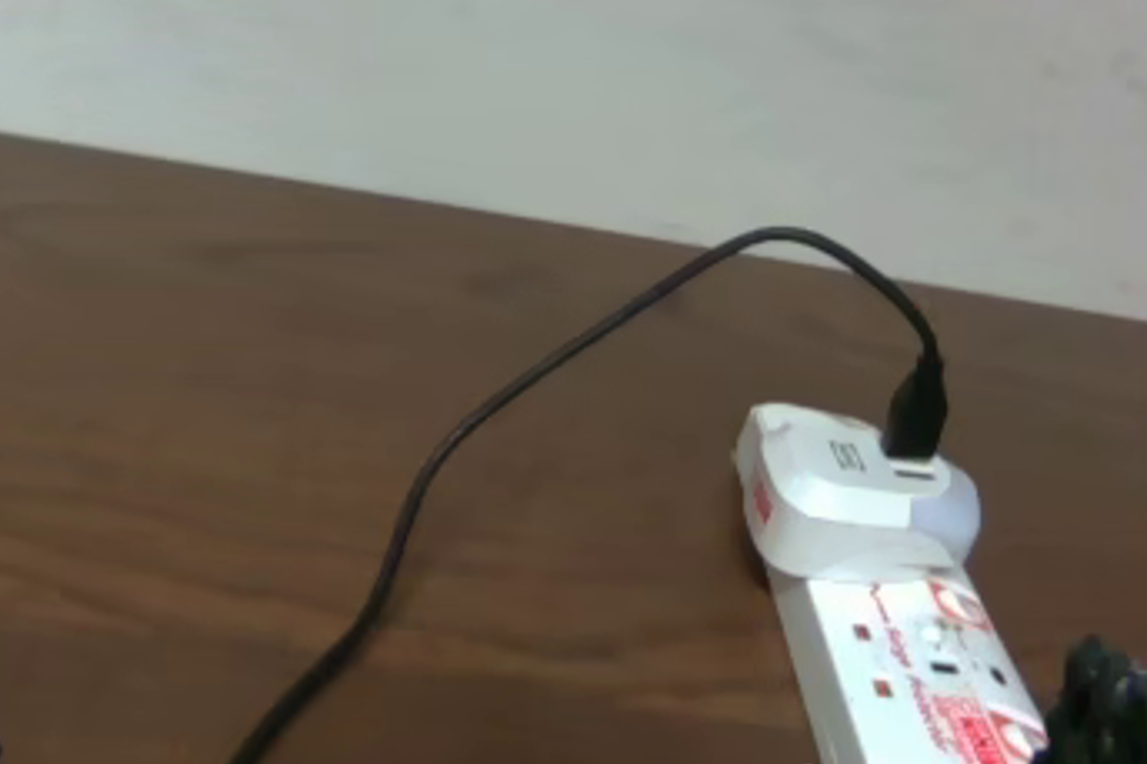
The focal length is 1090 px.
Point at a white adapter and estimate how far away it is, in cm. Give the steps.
Pixel: (861, 522)
Opposite edges: (809, 713), (1006, 652)
Size in pixels = sqrt((1006 - 809)^2 + (713 - 652)^2) = 206 px
True size: about 6.4 cm
Depth = focal length * true size / size in pixels = 1090 * 6.4 / 206 = 33.9 cm
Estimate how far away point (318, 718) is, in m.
0.298
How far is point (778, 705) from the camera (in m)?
0.327
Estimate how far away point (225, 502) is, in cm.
37.0
